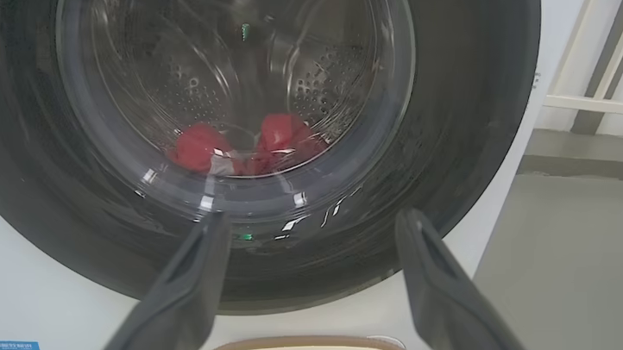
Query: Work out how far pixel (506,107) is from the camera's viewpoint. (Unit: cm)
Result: 36.7
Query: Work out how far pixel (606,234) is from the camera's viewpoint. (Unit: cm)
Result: 115.8
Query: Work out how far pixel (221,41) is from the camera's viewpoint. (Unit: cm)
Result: 43.9
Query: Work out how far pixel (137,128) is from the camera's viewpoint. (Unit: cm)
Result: 45.5
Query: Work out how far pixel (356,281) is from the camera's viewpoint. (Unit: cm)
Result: 43.9
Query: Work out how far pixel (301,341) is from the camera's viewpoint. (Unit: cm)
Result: 53.6
